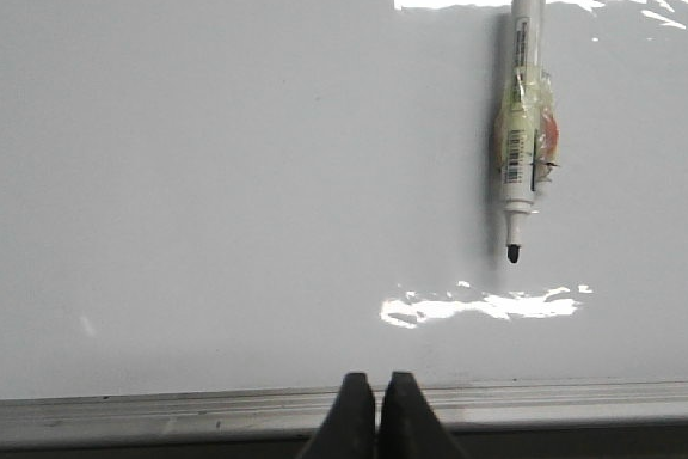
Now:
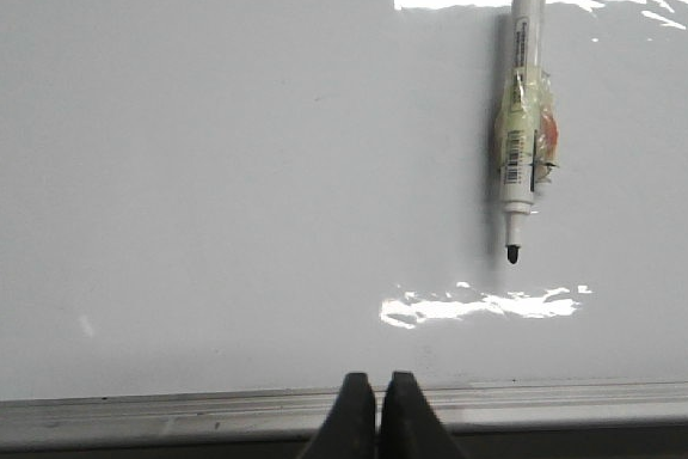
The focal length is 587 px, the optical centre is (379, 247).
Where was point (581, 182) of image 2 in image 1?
[581, 181]
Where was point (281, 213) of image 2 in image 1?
[281, 212]
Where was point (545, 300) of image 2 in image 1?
[545, 300]
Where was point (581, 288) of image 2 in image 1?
[581, 288]
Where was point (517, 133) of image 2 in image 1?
[518, 132]
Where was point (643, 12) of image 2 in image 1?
[643, 12]
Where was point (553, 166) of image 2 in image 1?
[554, 166]
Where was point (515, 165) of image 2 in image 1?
[515, 165]
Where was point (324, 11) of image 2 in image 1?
[324, 11]
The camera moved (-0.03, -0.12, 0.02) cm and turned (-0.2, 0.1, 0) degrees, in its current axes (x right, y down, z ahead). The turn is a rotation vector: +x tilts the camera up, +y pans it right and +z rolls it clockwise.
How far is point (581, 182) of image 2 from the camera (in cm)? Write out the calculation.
Match in image 1: (581, 181)
Lens distortion: small
Without the rotation = (581, 181) rotated by (0.2, -0.1, 0) degrees = (580, 179)
Shift in y = 179 - 182 = -3 px, too small to triangulate
Depth by eye ~ 27.9 cm
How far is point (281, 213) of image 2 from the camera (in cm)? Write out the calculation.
Match in image 1: (281, 212)
Lens distortion: small
Without the rotation = (281, 212) rotated by (0.2, -0.1, 0) degrees = (280, 210)
Shift in y = 210 - 213 = -3 px, too small to triangulate
Depth by eye ~ 27.3 cm
